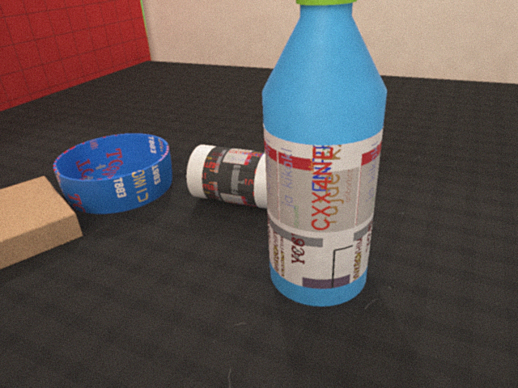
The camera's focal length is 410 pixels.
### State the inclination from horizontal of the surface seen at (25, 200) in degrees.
0

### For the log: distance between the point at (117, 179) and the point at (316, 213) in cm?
20.2

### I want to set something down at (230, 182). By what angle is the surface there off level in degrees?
74

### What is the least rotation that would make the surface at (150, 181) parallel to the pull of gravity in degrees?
2

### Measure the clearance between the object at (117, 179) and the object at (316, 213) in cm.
14.2

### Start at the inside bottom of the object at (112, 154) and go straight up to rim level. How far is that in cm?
3.3

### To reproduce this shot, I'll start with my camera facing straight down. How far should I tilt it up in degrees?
60

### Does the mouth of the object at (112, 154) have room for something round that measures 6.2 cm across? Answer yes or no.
Yes

